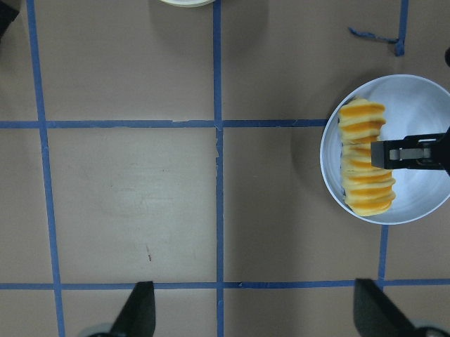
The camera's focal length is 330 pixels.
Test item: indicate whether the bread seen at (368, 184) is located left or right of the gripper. Right.
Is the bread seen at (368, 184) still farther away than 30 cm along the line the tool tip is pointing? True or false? False.
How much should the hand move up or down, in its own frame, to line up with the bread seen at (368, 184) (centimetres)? Up by 1.0 cm.
